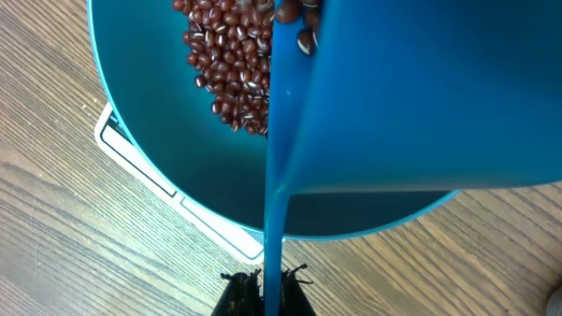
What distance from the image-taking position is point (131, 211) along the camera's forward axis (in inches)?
10.75

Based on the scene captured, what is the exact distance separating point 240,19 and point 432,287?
8.81 inches

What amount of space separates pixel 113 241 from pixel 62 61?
14.4 cm

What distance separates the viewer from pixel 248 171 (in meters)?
0.182

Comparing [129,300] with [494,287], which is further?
[129,300]

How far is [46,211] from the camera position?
285mm

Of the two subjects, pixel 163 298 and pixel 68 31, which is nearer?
pixel 68 31

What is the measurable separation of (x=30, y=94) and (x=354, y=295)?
0.950 feet

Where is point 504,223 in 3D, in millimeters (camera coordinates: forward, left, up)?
(234, -150, -44)

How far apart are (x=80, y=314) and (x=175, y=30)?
0.278m

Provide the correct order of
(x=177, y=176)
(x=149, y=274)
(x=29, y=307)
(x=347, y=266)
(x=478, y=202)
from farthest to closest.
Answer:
(x=29, y=307) → (x=149, y=274) → (x=347, y=266) → (x=478, y=202) → (x=177, y=176)

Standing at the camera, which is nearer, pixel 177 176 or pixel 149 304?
pixel 177 176

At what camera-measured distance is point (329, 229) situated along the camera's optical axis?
146 millimetres

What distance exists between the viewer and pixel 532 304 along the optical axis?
246 millimetres

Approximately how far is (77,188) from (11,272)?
0.391 ft

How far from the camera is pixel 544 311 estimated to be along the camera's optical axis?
246 mm

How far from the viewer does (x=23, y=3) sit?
0.243 metres

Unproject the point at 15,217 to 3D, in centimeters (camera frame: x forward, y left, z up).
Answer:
(29.1, 22.8, -5.1)

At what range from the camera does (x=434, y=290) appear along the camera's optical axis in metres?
0.254

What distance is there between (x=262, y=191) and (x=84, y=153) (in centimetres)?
17.4

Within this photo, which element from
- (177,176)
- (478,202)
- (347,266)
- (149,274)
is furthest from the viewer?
(149,274)

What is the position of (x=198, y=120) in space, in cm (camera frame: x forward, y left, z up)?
(18.4, 4.4, 2.0)

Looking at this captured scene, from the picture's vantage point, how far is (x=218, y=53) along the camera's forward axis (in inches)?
7.01
